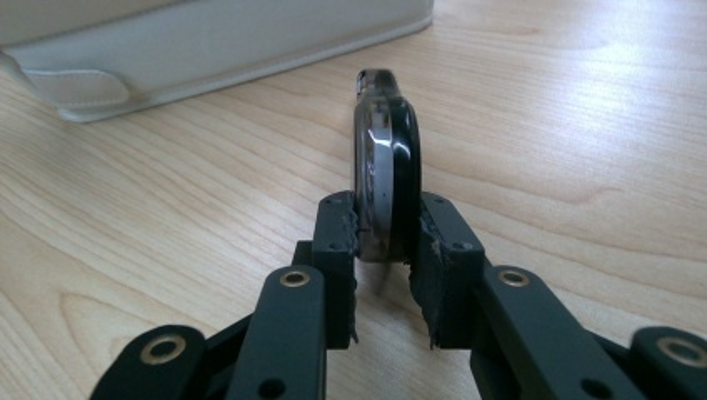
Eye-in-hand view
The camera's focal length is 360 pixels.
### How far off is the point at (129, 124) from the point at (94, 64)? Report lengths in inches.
1.2 inches.

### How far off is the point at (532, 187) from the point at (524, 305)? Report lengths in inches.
3.3 inches.

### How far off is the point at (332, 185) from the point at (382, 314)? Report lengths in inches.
2.2 inches.

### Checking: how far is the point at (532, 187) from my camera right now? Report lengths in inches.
5.3 inches.

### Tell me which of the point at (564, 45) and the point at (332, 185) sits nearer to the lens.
The point at (332, 185).

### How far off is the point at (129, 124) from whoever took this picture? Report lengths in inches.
7.2 inches.

